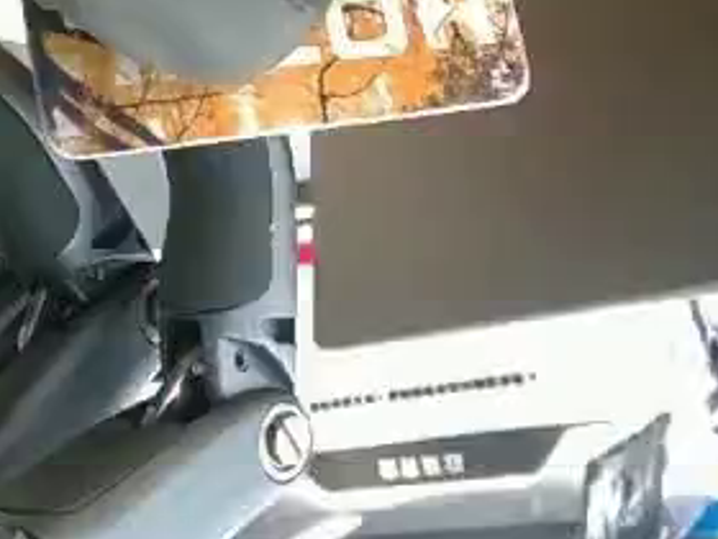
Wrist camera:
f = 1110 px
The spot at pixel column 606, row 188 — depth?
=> Approximately 0.283 m.
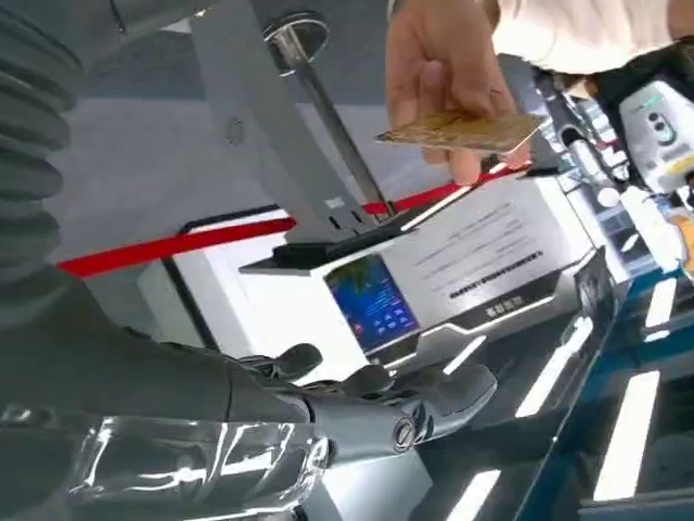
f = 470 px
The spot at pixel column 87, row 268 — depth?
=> Approximately 1.051 m.
